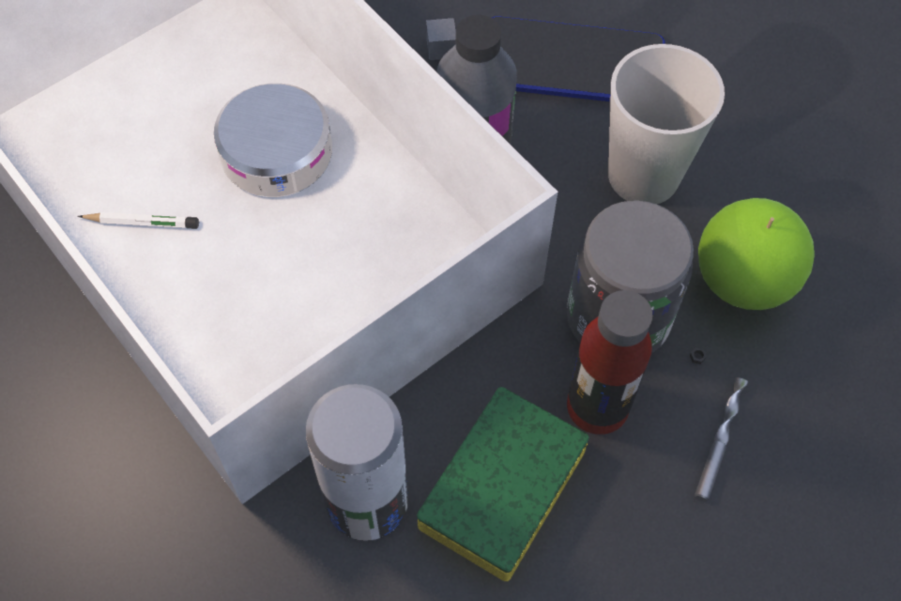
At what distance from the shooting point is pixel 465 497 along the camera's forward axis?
722 millimetres

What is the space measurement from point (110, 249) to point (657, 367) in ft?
1.31

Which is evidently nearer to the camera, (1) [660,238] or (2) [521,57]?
(1) [660,238]

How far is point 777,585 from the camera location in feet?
2.38

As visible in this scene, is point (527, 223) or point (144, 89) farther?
point (144, 89)

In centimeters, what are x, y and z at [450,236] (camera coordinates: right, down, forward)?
(0.0, -4.7, 84.0)

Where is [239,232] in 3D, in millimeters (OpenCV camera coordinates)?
(-154, -50, 840)

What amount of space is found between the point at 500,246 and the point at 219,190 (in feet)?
0.82

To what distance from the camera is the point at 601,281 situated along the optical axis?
0.72 meters

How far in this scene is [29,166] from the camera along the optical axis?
2.842ft

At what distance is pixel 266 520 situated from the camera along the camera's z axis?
74.2 centimetres

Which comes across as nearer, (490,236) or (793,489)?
(490,236)

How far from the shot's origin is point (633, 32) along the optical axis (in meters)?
0.93

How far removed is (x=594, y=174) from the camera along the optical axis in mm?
870

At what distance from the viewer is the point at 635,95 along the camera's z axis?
827mm

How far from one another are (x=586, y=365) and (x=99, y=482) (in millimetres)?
327

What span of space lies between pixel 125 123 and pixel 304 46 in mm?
154
